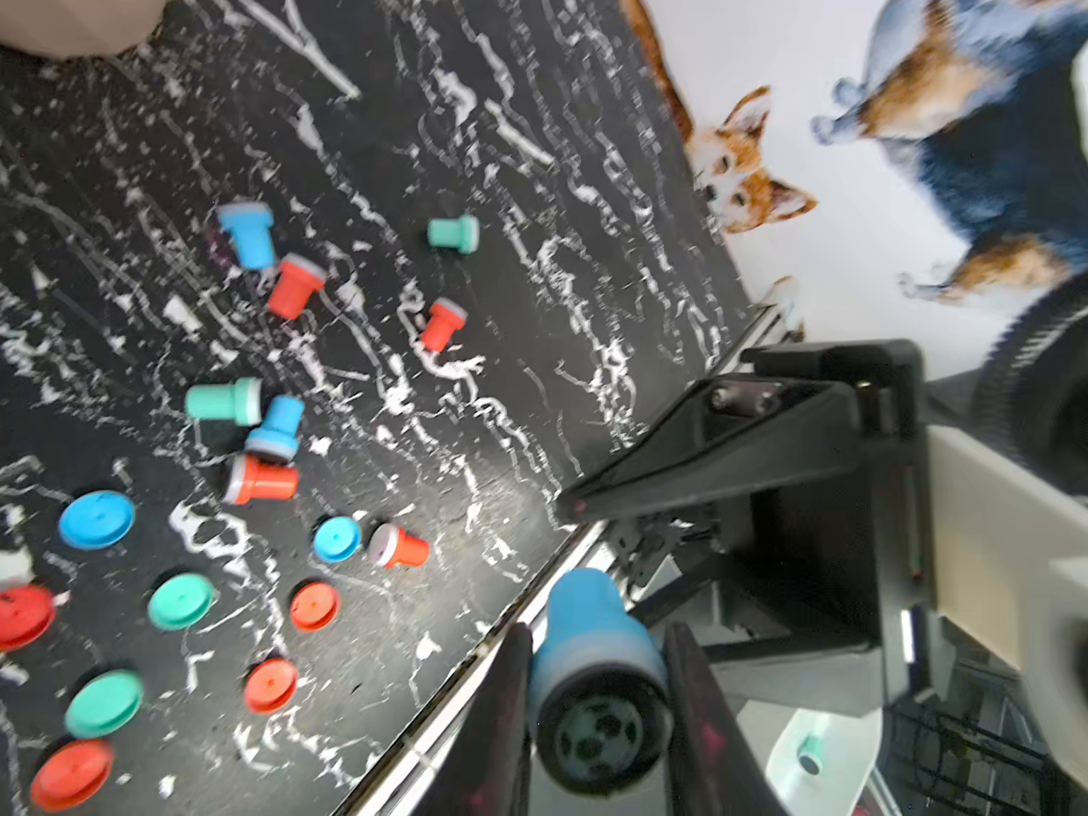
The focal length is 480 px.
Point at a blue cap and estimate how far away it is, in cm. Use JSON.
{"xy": [97, 517], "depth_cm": 24.9}
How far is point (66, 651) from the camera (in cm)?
24.0
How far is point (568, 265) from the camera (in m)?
0.454
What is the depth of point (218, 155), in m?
0.297
